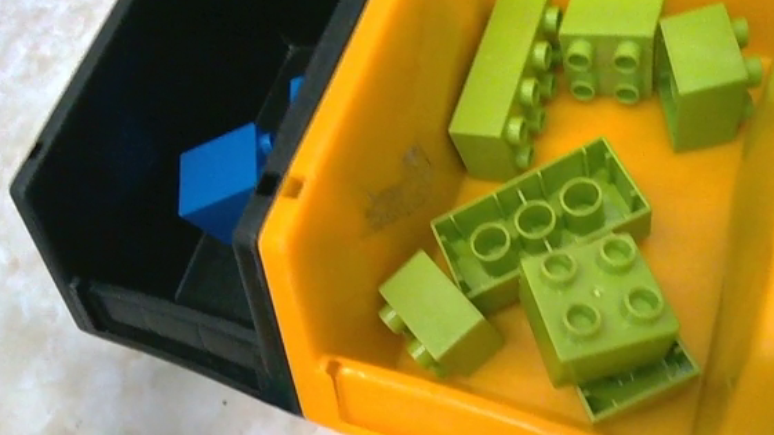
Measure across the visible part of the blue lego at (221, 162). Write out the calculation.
Real size ≈ 4.3 cm
Endpoints: (195, 224), (236, 129)
Size in the image = √((236 − 195)² + (224 − 129)²) = 103 px
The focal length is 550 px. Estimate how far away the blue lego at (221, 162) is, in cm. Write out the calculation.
Distance = focal length × real size / size in the image = 550 × 4.3 / 103 = 23.0 cm
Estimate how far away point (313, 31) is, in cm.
26.3
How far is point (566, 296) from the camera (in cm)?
14.0
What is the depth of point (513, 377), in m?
0.180
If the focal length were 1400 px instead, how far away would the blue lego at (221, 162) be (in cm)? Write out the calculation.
Distance = focal length × real size / size in the image = 1400 × 4.3 / 103 = 58.4 cm
